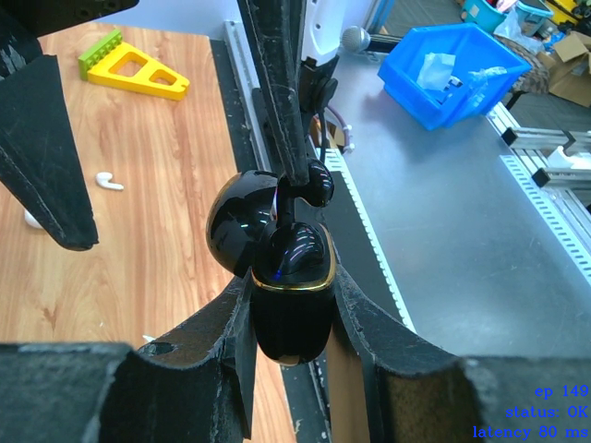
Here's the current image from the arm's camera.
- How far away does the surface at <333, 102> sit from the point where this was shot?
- 68.9 cm or so.
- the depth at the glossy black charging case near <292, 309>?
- The camera is 9.6 cm from the glossy black charging case near <292, 309>.
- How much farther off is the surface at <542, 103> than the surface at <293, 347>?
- My estimate is 275.6 cm.
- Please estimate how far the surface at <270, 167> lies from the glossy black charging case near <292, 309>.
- They're about 47.1 cm apart.
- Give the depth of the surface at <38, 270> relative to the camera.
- The depth is 38.3 cm.
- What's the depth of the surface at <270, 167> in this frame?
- Around 55.6 cm.
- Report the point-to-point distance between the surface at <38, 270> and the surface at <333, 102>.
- Looks like 50.5 cm.
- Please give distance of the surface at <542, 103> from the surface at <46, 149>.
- It's about 341.6 cm.
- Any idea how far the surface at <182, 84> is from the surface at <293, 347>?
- Roughly 56.0 cm.
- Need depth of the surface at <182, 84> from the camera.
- The depth is 58.4 cm.
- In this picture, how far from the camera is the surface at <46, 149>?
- Maybe 11.4 cm.
